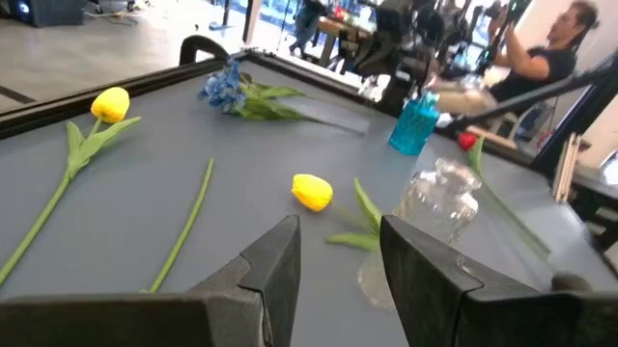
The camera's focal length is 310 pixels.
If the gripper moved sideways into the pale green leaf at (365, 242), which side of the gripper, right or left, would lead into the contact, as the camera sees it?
Right.
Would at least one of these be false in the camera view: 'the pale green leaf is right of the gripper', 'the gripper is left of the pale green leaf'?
No.
